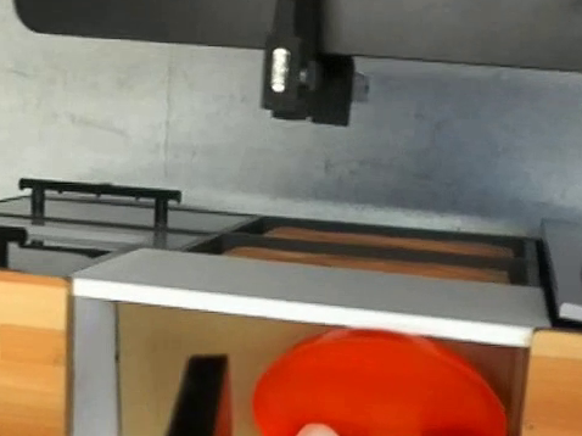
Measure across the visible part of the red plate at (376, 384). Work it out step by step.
True span ≈ 18.0 cm
Opposite edges: (255, 388), (500, 400)
Span in pixels = √((500 - 255)² + (400 - 388)²) = 245 px
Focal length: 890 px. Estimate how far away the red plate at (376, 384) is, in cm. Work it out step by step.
Distance from the camera = focal length · true span / span in pixels = 890 · 18.0 / 245 = 65.4 cm
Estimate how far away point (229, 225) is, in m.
1.122
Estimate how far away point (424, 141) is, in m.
1.148
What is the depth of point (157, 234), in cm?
98.7
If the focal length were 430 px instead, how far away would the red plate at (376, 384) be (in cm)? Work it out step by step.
Distance from the camera = focal length · true span / span in pixels = 430 · 18.0 / 245 = 31.6 cm
